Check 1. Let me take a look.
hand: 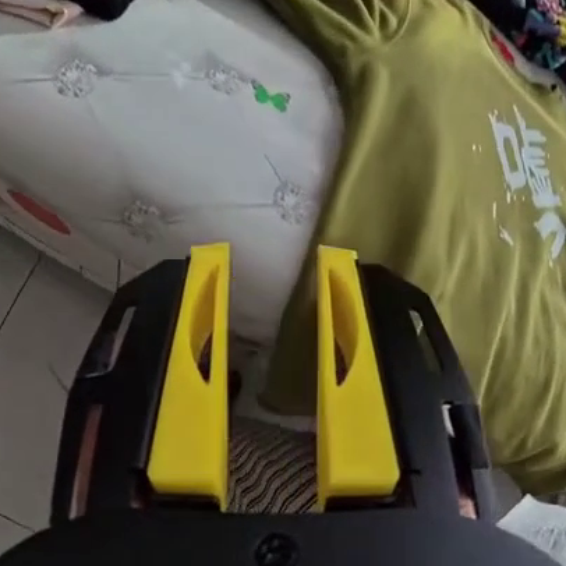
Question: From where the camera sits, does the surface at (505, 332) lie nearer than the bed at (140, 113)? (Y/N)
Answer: N.

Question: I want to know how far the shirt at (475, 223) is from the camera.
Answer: 37.9 centimeters.

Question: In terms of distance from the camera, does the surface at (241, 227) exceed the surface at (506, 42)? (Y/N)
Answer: N.

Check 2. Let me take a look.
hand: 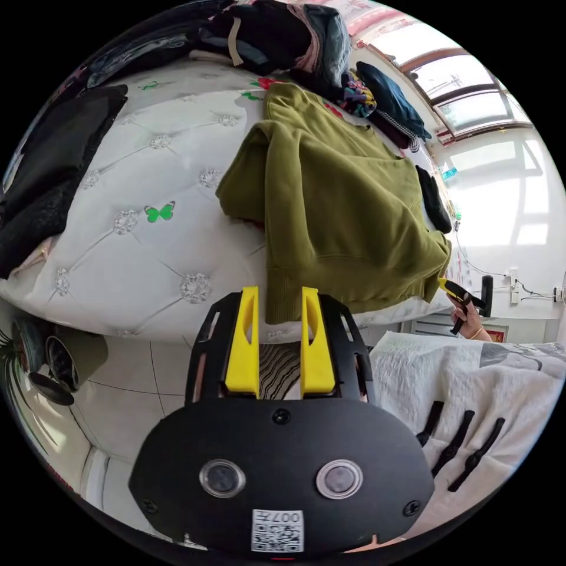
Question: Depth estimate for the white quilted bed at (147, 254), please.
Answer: 13.9 centimeters.

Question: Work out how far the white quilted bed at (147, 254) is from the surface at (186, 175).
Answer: 11.1 centimeters.

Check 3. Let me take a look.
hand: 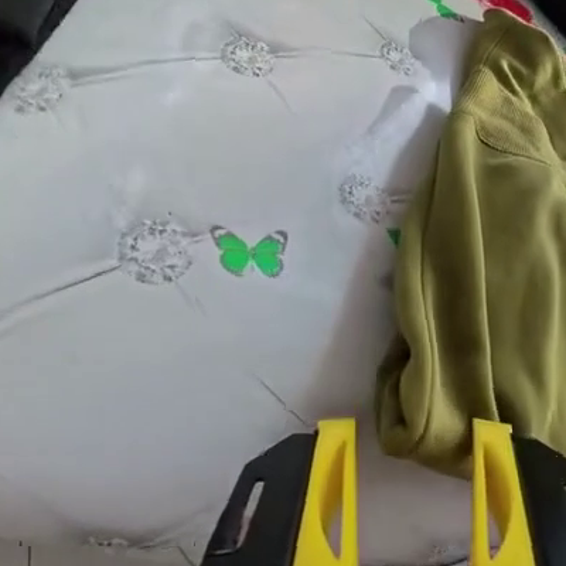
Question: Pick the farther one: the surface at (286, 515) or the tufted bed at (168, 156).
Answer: The tufted bed at (168, 156).

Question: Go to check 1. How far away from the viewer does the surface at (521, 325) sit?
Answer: 36.9 centimeters.

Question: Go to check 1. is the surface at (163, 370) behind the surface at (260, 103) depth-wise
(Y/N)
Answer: N.

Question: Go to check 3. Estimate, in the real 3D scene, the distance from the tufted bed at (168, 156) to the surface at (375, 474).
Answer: 19.0 centimeters.

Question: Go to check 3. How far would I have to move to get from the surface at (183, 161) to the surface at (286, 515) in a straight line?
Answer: 17.4 centimeters.

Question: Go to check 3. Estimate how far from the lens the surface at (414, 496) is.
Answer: 18.5 centimeters.

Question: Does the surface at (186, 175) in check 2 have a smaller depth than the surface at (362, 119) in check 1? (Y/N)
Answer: Y.

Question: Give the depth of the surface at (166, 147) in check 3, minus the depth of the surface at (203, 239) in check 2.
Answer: 3.5 centimeters.

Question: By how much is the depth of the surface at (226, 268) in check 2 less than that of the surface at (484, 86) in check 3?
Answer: 10.7 centimeters.

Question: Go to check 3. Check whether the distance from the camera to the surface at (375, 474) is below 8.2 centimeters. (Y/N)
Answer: N.

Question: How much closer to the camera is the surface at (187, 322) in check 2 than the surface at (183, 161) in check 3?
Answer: 4.2 centimeters.

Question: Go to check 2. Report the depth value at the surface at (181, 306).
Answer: 15.7 centimeters.

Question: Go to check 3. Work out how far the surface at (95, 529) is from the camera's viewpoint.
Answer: 15.0 centimeters.

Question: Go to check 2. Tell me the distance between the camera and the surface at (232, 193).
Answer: 14.2 centimeters.

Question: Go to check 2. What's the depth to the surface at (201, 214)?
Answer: 16.9 centimeters.

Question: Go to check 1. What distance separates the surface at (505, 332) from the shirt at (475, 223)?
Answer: 11.6 centimeters.

